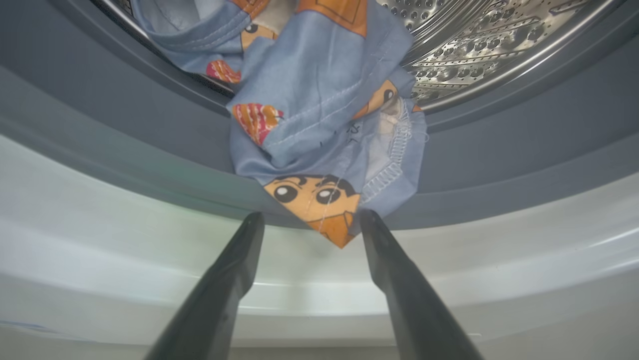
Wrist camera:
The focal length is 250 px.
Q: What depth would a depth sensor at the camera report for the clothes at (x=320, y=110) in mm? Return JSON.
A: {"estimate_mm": 108}
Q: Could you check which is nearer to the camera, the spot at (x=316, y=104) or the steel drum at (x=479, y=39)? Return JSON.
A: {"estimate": "spot at (x=316, y=104)"}
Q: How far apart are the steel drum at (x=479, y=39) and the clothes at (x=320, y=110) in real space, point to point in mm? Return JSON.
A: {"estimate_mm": 317}
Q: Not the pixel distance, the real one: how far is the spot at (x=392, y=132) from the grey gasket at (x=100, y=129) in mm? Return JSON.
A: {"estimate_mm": 126}
